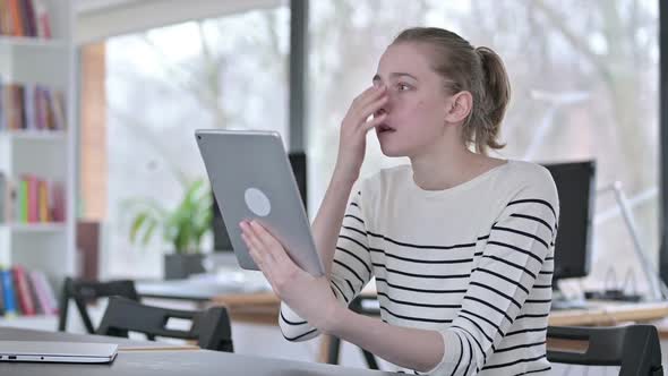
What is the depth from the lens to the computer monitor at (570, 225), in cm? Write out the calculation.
Edge pixels: (569, 162), (579, 278)
True size across the line of sight ≈ 34.1 cm
Size in the image = √((579 − 569)² + (278 − 162)²) = 116 px
Focal length ≈ 1100 px
Depth = focal length × true size / size in the image = 1100 × 34.1 / 116 = 323.4 cm
